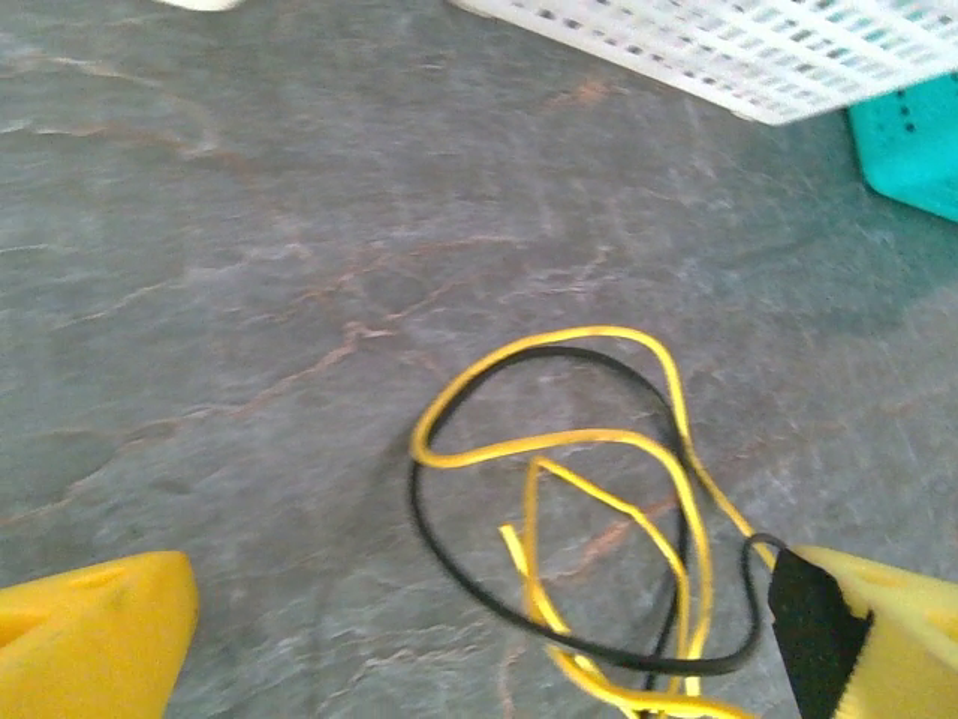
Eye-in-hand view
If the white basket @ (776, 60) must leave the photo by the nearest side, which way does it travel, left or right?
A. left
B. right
B

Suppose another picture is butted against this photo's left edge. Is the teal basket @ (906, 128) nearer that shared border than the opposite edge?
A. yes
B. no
B

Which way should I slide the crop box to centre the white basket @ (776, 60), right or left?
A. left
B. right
B

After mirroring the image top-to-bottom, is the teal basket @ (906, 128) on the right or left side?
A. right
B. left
A

